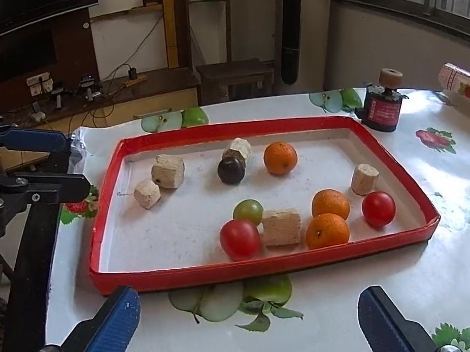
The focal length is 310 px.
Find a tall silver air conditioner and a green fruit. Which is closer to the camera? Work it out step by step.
Tall silver air conditioner: at (305, 45), depth ~ 181.3 cm
Green fruit: at (268, 288), depth ~ 23.1 cm
Compare the depths: 23.1 < 181.3
Closer to the camera: green fruit
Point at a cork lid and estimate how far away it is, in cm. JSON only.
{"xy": [390, 77], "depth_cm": 37.9}
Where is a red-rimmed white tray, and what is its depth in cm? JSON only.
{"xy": [164, 247], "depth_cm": 26.0}
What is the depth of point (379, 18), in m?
1.510
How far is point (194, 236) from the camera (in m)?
0.270
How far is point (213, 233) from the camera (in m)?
0.272
